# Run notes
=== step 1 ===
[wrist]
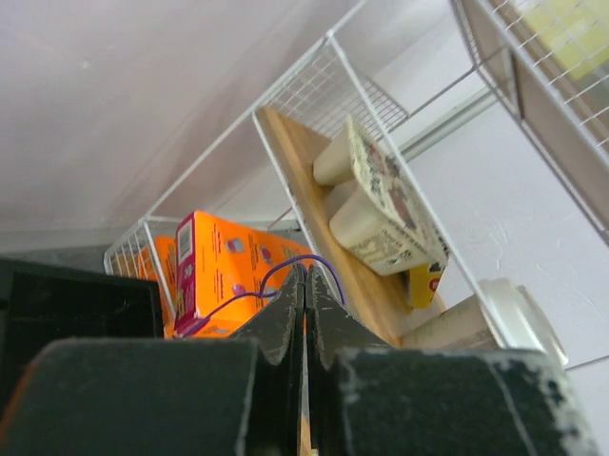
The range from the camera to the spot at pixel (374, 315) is 0.25 metres.
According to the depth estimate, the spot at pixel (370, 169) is 0.26 metres from the camera.
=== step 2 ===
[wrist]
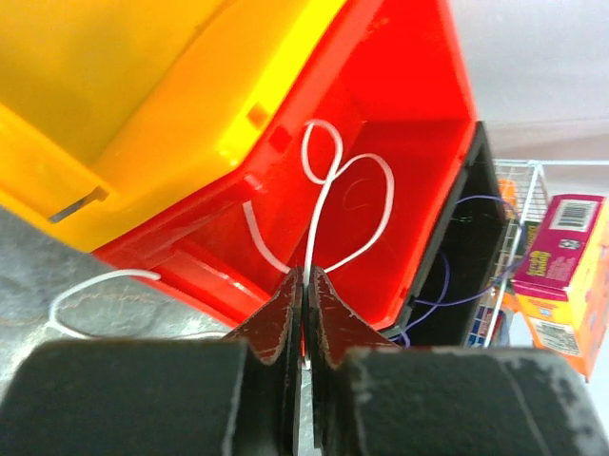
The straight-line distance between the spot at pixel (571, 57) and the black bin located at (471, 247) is 0.16 metres.
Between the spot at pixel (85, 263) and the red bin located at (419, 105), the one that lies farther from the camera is the red bin located at (419, 105).
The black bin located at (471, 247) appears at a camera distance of 0.31 metres.
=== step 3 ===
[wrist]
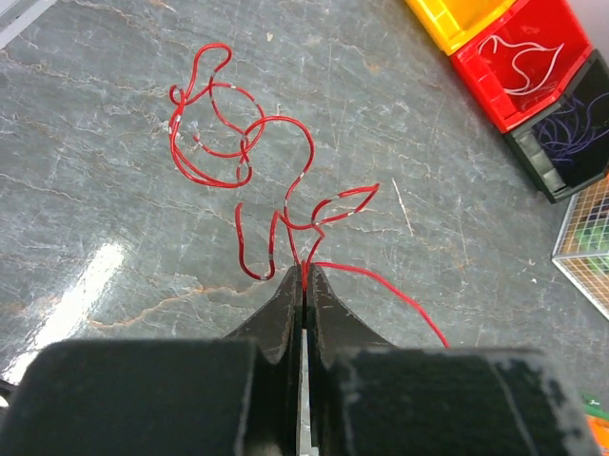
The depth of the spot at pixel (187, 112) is 0.34 metres.
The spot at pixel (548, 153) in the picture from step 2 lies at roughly 0.41 metres from the camera.
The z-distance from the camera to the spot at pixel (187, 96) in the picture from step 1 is 0.31 metres.
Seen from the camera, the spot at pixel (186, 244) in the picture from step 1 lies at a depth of 0.33 metres.
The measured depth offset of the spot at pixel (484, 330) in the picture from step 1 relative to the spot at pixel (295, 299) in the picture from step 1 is 0.11 metres.
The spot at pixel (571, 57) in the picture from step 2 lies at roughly 0.27 metres from the camera.
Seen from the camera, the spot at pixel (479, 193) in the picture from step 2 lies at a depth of 0.27 metres.
